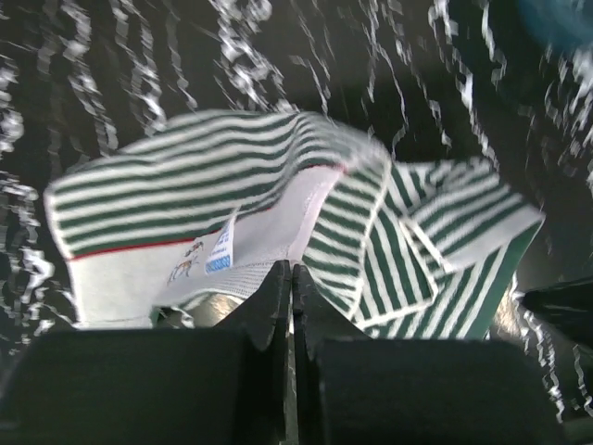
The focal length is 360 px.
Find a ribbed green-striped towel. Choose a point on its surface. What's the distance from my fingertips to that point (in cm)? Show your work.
Where the fingertips would meet: pixel (293, 272), depth: about 14.9 cm
Ribbed green-striped towel: pixel (180, 218), depth: about 37.4 cm
Forward = object depth - fingertip depth = 37.4 - 14.9 = 22.5 cm
Right of the fingertips: about -12.0 cm
Down from the fingertips: about -2.7 cm
Straight-line distance = sqrt(forward^2 + right^2 + down^2) = sqrt(22.5^2 + (-12.0)^2 + (-2.7)^2) = 25.6 cm
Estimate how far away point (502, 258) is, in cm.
36.7
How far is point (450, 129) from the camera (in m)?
0.372
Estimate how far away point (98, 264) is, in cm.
37.3
